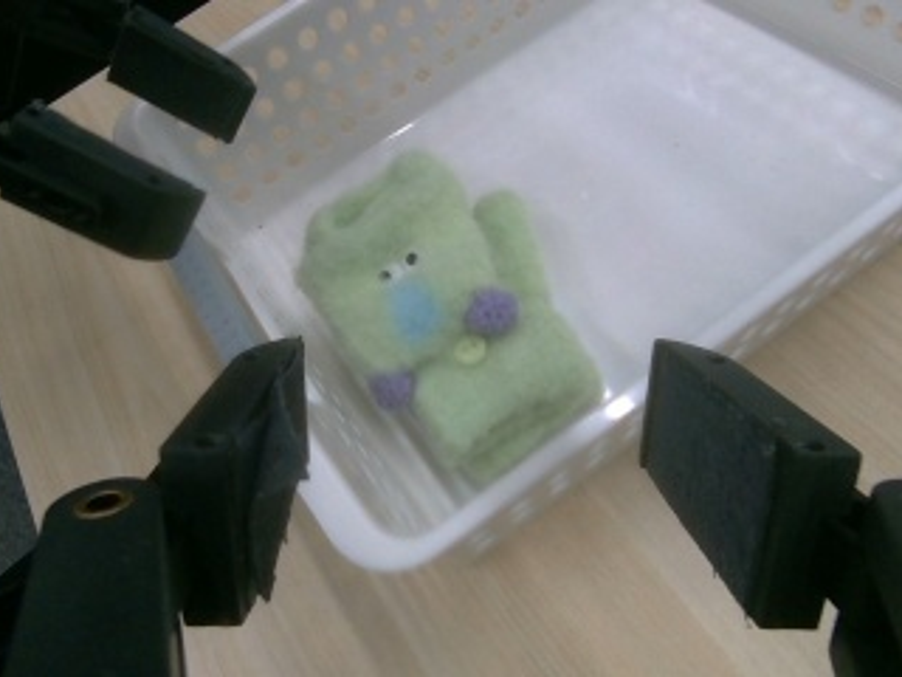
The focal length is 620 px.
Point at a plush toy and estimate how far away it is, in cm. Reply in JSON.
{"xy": [421, 272], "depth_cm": 21.2}
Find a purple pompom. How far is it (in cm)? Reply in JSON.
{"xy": [491, 317], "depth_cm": 19.8}
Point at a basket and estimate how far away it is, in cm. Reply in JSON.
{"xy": [728, 142], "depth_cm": 26.3}
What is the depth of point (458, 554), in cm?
19.4
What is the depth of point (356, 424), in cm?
24.6
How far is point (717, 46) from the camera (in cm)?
28.7
